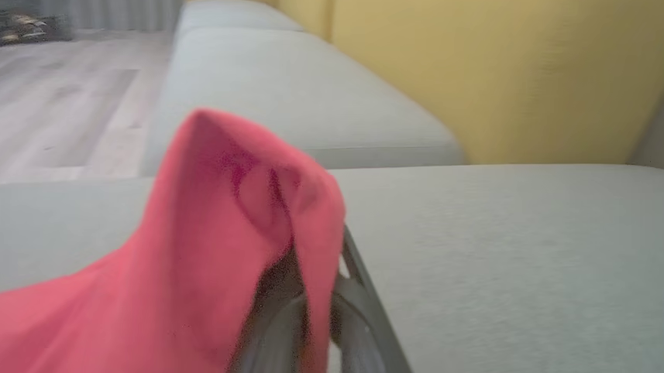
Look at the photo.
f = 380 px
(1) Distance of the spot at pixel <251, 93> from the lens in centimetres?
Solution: 71.9 cm
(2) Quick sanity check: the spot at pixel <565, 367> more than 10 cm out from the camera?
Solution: yes
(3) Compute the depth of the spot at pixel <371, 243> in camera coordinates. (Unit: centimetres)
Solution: 32.1 cm
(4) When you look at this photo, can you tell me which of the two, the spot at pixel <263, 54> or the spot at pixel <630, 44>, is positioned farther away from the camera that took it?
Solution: the spot at pixel <263, 54>
